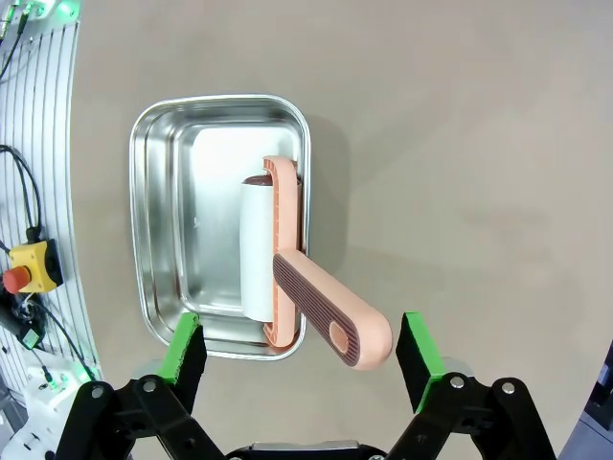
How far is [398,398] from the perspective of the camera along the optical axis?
307 mm

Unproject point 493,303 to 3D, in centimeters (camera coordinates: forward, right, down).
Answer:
(27.8, 16.7, 6.1)

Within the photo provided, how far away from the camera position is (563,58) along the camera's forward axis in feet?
0.732

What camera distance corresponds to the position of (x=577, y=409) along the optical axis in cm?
30.0

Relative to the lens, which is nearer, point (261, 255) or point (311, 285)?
point (311, 285)

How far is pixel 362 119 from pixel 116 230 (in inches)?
9.49

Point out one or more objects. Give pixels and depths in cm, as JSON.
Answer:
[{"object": "handle", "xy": [326, 310], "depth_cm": 15.3}]

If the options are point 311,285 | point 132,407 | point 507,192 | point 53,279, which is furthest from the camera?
point 53,279

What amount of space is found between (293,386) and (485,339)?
0.616 feet

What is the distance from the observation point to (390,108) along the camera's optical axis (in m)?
0.252

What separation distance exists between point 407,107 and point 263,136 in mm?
115

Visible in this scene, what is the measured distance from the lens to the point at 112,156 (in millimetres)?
279

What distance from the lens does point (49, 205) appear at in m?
0.457

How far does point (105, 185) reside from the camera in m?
0.285

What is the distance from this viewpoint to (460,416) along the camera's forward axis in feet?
0.270

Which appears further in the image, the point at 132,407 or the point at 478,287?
the point at 478,287

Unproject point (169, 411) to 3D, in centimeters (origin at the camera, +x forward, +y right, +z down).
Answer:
(8.0, -3.7, 4.7)

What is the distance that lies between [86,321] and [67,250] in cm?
12.6
